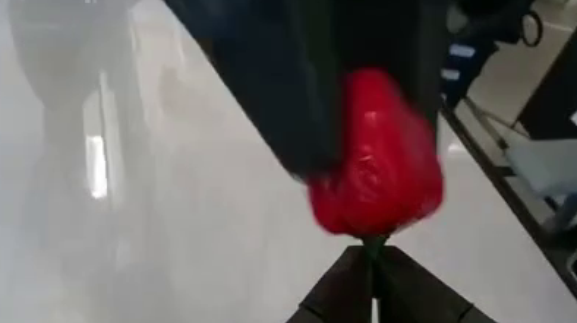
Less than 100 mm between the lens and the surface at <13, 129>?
no
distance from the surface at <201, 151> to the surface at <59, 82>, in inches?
4.3 in
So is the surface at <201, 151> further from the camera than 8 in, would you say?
yes
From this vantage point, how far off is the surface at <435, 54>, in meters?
0.122 m
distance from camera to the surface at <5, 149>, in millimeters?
290 mm
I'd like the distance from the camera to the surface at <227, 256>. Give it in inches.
11.0 in
